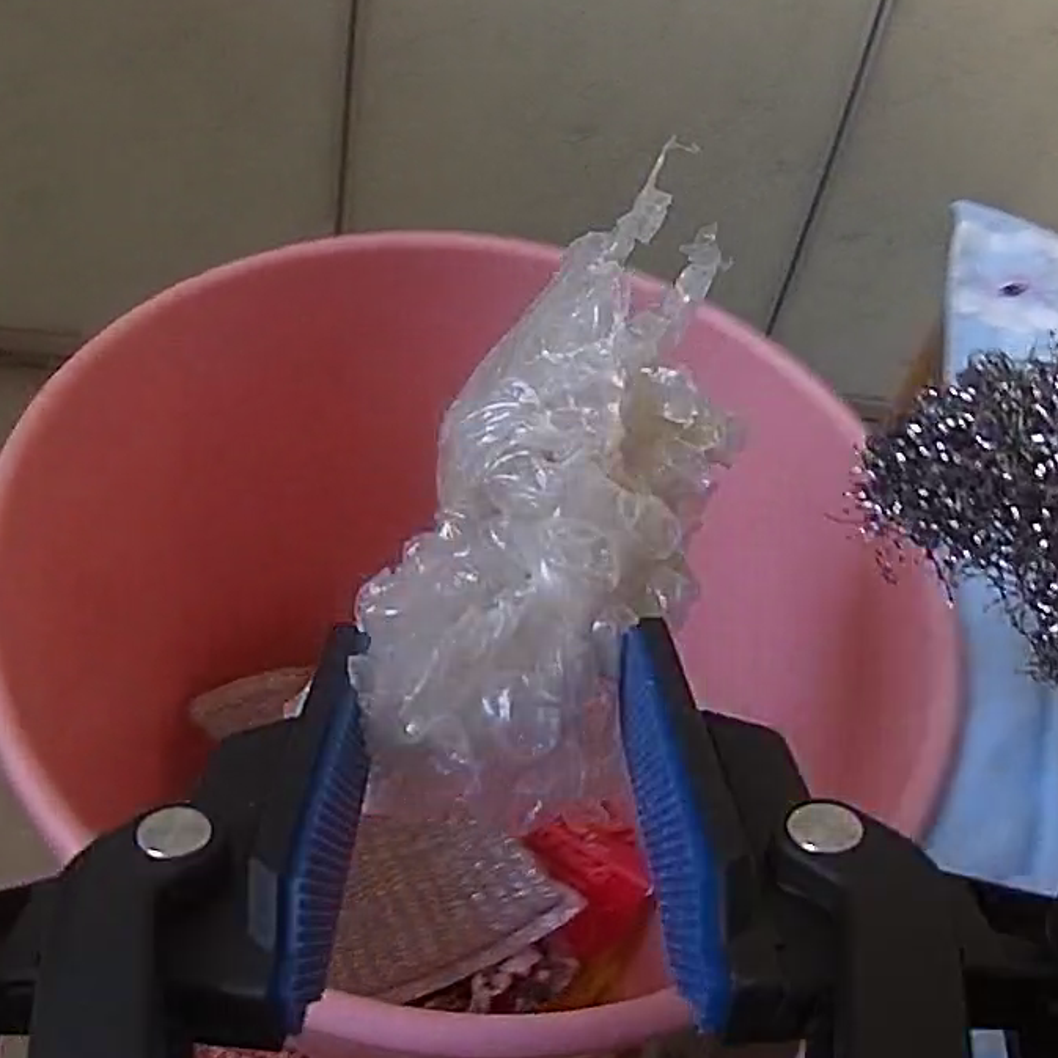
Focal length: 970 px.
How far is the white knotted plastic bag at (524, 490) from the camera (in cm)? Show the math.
Physical span ≈ 3.6 cm
Edge pixels: (438, 460), (684, 548)
Span in pixels = √((684 - 438)² + (548 - 460)²) = 261 px
Depth = focal length × physical span / span in pixels = 970 × 3.6 / 261 = 13.4 cm
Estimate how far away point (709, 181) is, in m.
0.774
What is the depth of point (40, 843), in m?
0.562
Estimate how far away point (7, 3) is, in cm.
62.9
